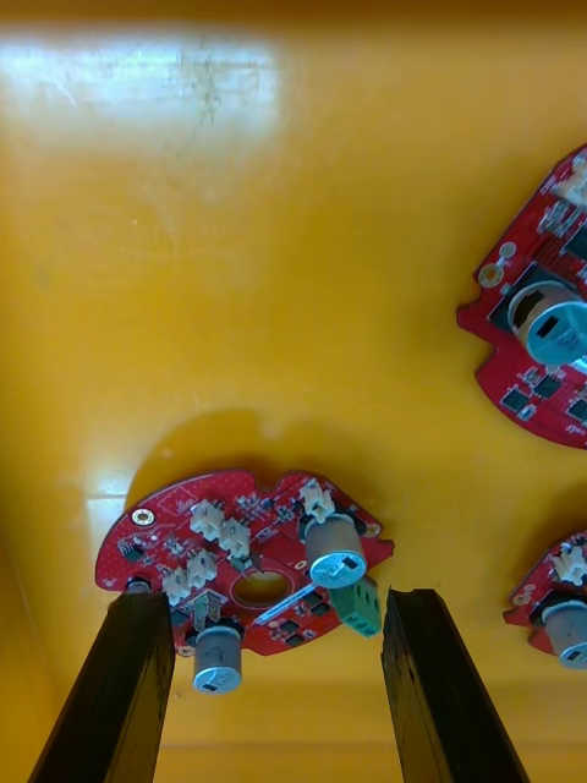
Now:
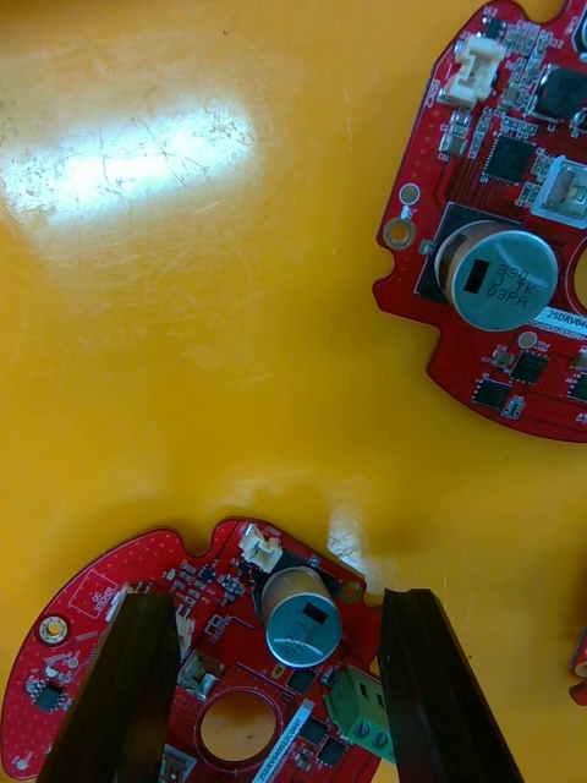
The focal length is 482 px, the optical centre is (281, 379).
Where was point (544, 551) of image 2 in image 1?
[515, 515]
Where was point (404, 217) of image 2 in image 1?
[498, 264]
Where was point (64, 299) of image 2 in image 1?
[213, 264]
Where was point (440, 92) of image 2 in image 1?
[554, 186]
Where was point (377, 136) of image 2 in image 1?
[491, 196]
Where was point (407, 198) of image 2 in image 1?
[505, 252]
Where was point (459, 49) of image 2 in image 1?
[576, 161]
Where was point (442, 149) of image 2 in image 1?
[541, 225]
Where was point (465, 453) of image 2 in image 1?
[482, 438]
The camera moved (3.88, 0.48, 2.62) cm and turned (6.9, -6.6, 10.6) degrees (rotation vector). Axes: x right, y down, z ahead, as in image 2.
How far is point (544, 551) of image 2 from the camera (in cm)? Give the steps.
Match in image 1: (515, 515)
Lens distortion: small
Without the rotation = (515, 515) rotated by (-6.9, 6.6, -10.6) degrees = (629, 535)
Shift in x = 629 - 544 = 85 px
Pixels from centre = 629 - 281 = 348 px
Depth = (focal length * move right - pixels from centre * move ahead) / shift = (482 * 3.88 - 348 * 2.62) / 85 = (1870.16 - 911.76) / 85 = 958.4 / 85 = 11.3 cm
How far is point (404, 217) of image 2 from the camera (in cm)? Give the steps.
Match in image 1: (498, 264)
Lens distortion: small
Without the rotation = (498, 264) rotated by (-6.9, 6.6, -10.6) degrees = (540, 275)
Shift in x = 540 - 404 = 136 px
Pixels from centre = 540 - 281 = 259 px
Depth = (focal length * move right - pixels from centre * move ahead) / shift = (482 * 3.88 - 259 * 2.62) / 136 = (1870.16 - 678.58) / 136 = 1191.58 / 136 = 8.8 cm
